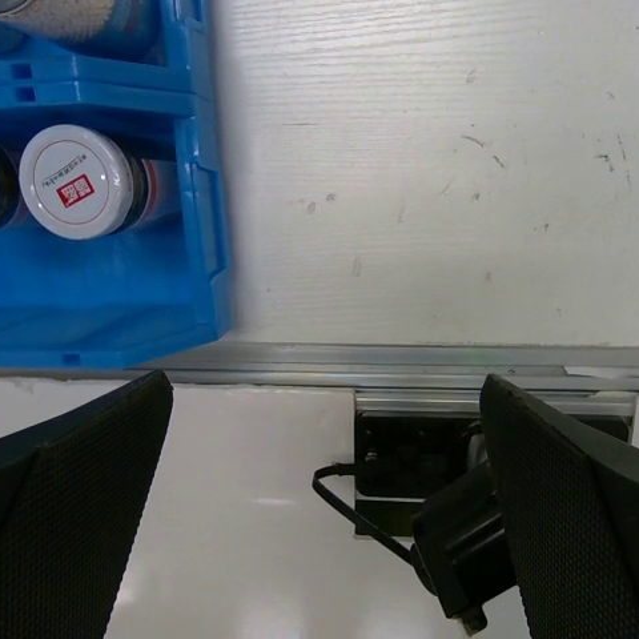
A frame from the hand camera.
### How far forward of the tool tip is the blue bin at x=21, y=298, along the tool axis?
approximately 7.6 inches

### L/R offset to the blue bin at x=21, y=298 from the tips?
left by 10.0 inches

